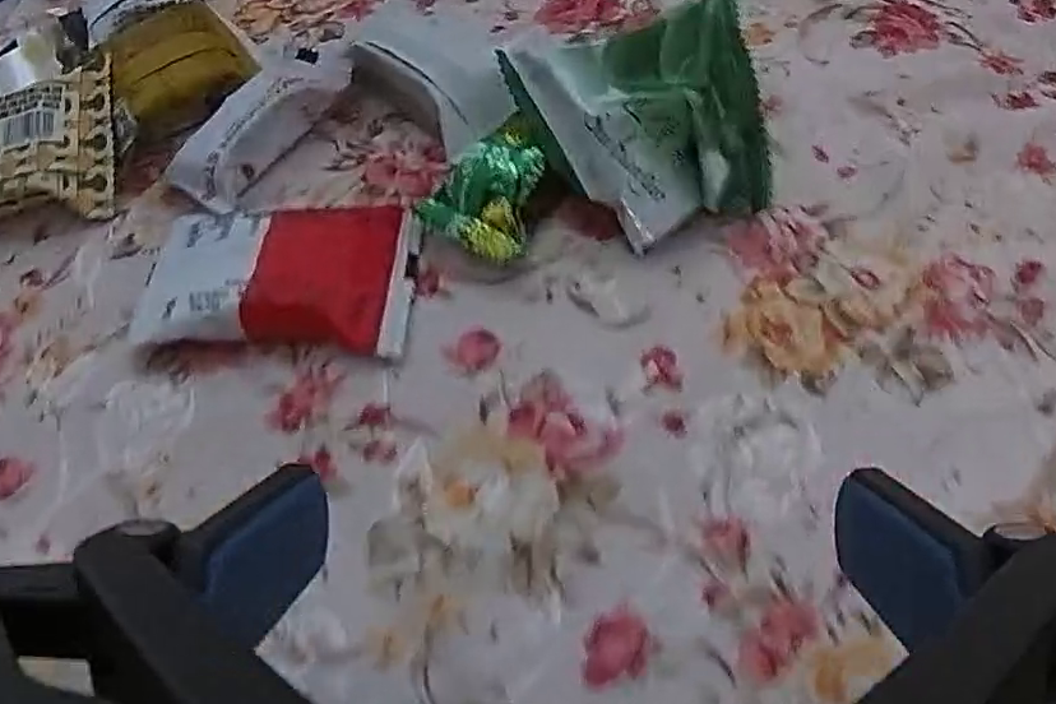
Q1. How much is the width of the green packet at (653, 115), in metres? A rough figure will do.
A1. 0.06 metres

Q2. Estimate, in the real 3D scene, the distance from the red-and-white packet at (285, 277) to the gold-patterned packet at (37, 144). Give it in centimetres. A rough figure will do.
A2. 11 centimetres

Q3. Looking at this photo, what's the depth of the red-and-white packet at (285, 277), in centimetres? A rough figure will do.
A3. 23 centimetres

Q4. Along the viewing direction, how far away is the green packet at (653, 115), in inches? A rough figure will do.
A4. 9 inches

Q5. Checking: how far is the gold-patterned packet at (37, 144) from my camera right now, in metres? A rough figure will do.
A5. 0.26 metres

